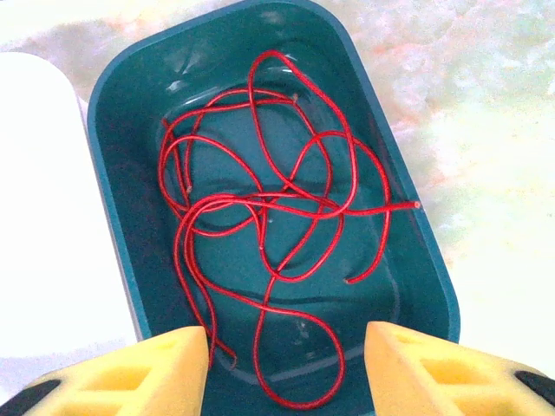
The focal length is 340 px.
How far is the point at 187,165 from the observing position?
250 millimetres

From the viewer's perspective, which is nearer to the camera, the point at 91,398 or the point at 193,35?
the point at 91,398

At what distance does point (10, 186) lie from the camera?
267mm

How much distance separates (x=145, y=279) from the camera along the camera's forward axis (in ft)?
0.64

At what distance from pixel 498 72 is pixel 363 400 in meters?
0.24

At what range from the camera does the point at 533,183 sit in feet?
0.78

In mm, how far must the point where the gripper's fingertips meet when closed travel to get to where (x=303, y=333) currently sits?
153

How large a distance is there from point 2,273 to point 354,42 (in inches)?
12.90

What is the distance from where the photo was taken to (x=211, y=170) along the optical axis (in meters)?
0.25

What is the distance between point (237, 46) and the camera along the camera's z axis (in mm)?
223

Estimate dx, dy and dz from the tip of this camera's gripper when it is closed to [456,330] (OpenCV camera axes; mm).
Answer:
(88, 25, 77)

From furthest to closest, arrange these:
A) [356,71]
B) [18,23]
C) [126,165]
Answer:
[18,23]
[126,165]
[356,71]

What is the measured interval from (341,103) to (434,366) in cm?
19.3

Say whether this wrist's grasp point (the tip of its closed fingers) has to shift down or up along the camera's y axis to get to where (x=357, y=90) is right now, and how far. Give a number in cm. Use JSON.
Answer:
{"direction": "up", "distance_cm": 10.4}

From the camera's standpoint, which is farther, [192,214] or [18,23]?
[18,23]

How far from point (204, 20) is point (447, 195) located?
0.20m

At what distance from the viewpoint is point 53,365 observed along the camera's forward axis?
24.9cm

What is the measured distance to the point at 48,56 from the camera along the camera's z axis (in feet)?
0.93

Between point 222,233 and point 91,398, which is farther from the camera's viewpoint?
point 222,233

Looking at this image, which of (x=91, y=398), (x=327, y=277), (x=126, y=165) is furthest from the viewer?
(x=327, y=277)

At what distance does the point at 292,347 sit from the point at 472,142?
0.642ft

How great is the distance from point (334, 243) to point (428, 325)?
0.08 meters

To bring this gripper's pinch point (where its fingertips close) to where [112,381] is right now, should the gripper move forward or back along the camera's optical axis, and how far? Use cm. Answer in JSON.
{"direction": "back", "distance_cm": 2.1}

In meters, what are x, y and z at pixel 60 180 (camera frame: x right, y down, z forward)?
(-0.174, -0.022, 0.264)

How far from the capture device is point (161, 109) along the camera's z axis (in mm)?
250

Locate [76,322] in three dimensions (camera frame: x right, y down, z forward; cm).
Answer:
(-15.3, 8.6, 25.1)

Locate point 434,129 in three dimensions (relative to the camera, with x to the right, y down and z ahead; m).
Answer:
(0.114, -0.058, 0.248)
